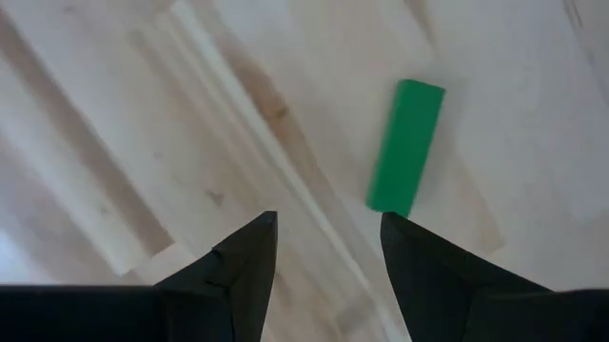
* **the green block sideways distance from gripper:** 0.046 metres to the right
* **approach-axis distance from fingertips to the green block:** 0.072 metres
* **Cam view up-or-down from the tool axis for the green block:** up
